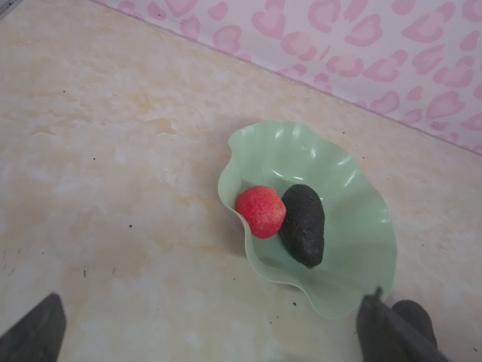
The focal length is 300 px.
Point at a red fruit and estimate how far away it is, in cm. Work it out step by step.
Position in the image: (259, 205)
Opposite edges: (247, 221), (280, 199)
Apparent size = √((280 - 247)² + (221 - 199)²) = 40 px
Real size ≈ 4.4 cm
Distance = focal length × real size / apparent size = 300 × 4.4 / 40 = 33.0 cm
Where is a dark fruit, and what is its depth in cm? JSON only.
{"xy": [301, 233], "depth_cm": 33.8}
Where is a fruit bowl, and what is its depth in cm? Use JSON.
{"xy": [280, 154], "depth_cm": 42.2}
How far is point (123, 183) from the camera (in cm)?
35.1
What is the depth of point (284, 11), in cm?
55.8
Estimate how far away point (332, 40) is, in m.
0.587
